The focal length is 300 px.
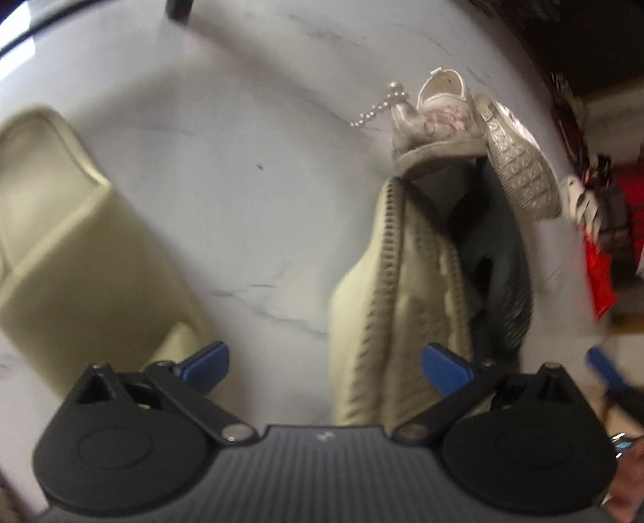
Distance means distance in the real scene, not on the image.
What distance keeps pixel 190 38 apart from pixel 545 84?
1.757m

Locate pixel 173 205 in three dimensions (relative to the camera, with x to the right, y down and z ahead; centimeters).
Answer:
(-9.2, -4.2, 16.4)

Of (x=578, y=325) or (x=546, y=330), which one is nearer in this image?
(x=546, y=330)

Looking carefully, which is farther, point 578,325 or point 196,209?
point 578,325

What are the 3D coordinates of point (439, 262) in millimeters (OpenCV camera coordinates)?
(92, -9, 225)

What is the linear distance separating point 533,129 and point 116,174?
898 millimetres

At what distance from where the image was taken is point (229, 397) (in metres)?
0.172

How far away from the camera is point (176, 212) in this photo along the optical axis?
0.165 metres

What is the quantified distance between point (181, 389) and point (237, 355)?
0.105 meters

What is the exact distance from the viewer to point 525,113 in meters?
0.583

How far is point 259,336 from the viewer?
187 millimetres

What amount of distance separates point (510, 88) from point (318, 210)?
0.741 meters

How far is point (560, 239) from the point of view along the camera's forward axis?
590 mm

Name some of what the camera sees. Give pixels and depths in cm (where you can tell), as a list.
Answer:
- piled shoes (435, 250): 22.8 cm
- cream slipper (60, 225)

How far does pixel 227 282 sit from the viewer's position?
0.179 meters

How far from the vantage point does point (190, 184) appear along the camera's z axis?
0.559 feet

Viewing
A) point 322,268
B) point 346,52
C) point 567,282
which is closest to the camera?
point 322,268

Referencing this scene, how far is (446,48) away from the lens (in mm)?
389
